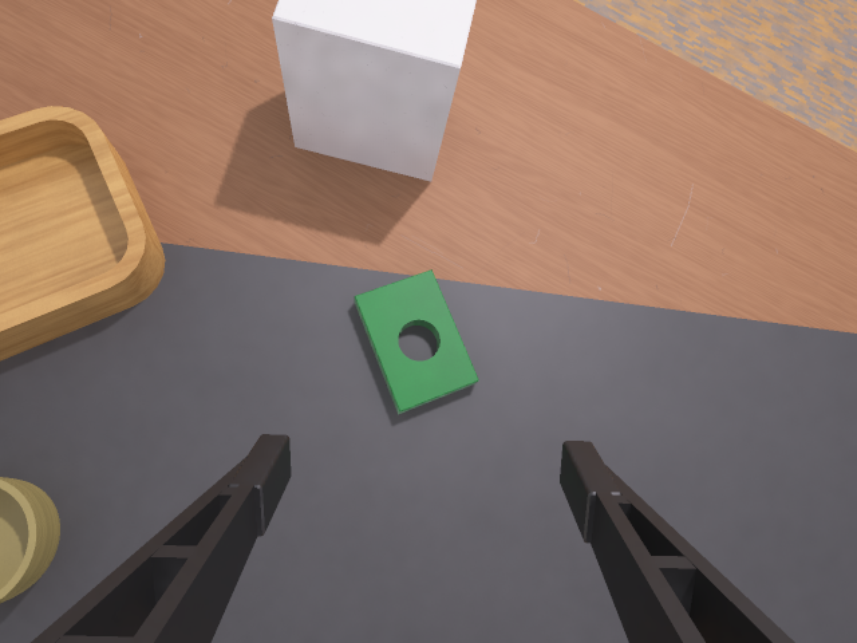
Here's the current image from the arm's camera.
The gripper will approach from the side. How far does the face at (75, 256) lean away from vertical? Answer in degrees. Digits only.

90

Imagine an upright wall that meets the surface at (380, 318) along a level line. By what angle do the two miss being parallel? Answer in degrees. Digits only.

90

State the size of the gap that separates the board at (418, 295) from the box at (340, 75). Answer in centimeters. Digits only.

6

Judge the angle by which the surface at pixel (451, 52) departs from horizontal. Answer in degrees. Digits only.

0

